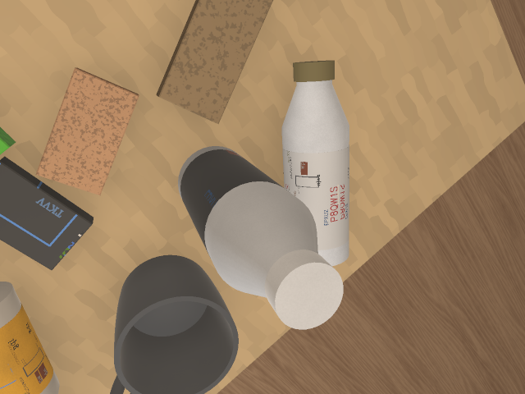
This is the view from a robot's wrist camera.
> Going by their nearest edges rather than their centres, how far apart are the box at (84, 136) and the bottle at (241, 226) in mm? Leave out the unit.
48
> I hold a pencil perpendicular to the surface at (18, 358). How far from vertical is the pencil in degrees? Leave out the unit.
43
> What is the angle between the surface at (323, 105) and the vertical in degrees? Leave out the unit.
67
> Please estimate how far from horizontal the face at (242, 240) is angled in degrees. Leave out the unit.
67
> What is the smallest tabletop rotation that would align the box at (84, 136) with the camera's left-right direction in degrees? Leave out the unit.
65
